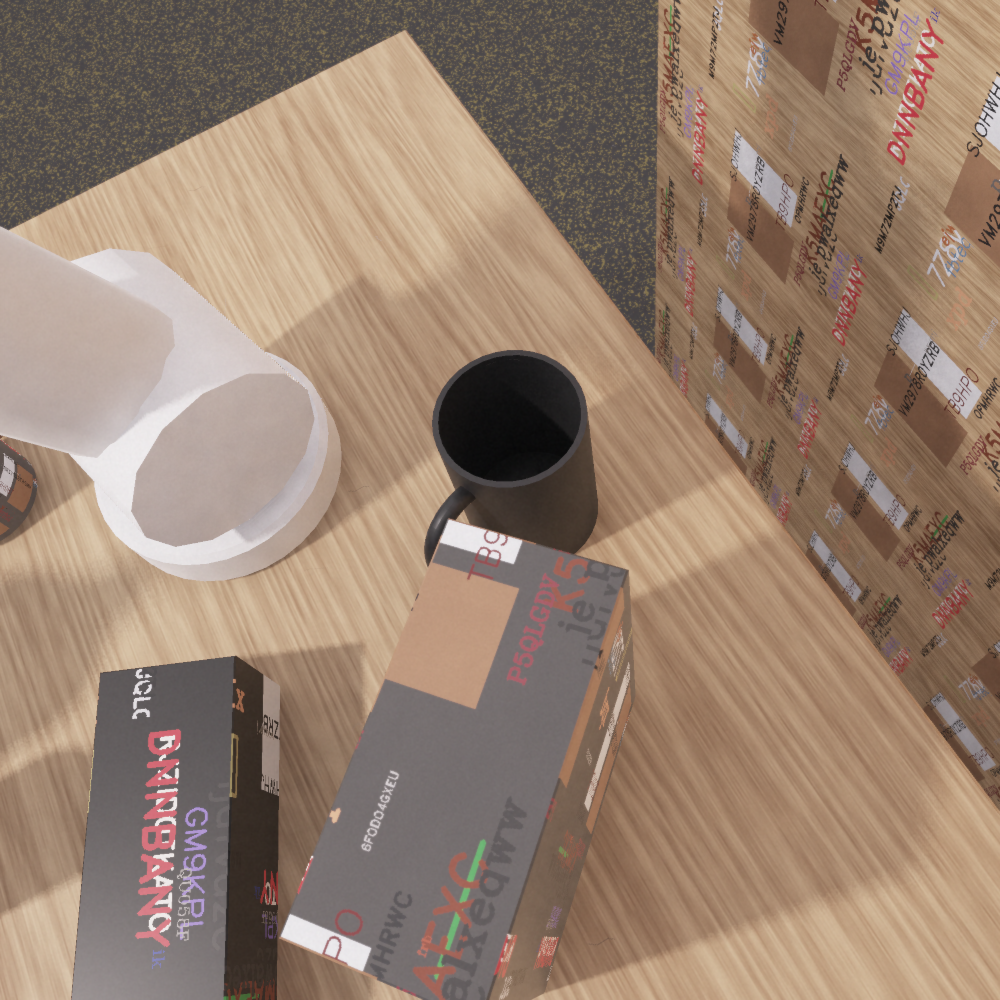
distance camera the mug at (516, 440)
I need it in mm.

It's about 557 millimeters away.

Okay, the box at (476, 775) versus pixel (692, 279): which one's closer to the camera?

The box at (476, 775) is closer to the camera.

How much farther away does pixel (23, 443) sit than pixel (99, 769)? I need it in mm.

Around 164 millimeters, I think.

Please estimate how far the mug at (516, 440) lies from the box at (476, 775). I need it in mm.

They're about 273 millimeters apart.

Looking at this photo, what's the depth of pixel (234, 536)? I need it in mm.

540 millimeters or so.

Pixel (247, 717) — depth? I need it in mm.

Maybe 484 millimeters.

